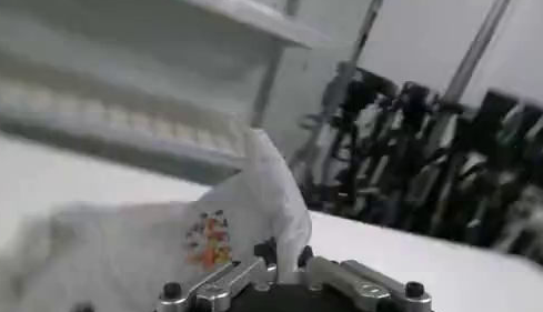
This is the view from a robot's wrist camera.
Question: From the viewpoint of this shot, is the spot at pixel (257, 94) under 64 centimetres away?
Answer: no

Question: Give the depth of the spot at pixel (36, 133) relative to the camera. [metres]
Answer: 1.055

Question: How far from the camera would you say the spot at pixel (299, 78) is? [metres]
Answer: 1.303

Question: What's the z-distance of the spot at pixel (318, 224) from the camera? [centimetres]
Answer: 62.9

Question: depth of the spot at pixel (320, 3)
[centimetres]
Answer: 129.4

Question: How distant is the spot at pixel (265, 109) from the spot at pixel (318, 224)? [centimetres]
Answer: 76.0

